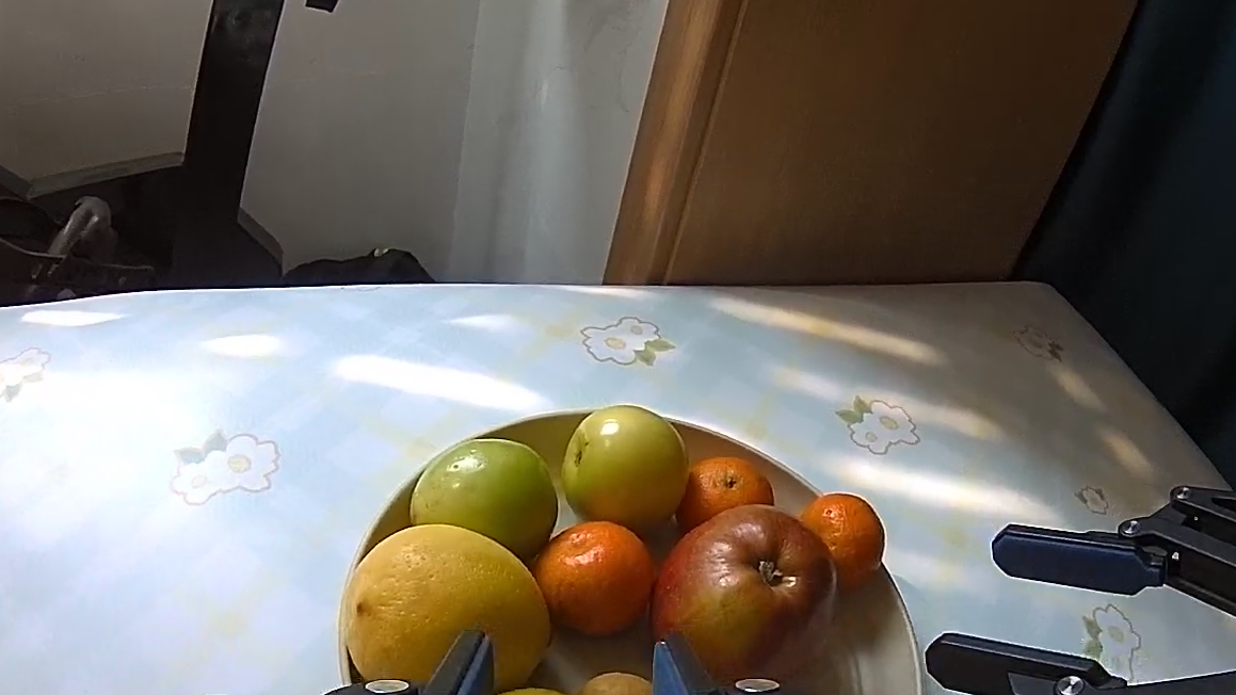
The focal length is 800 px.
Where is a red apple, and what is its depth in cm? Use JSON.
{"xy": [745, 585], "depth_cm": 22.7}
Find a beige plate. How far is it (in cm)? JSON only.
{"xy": [870, 672], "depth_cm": 26.9}
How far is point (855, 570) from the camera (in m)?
0.271
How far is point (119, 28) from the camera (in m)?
0.719
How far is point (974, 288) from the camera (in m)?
0.520
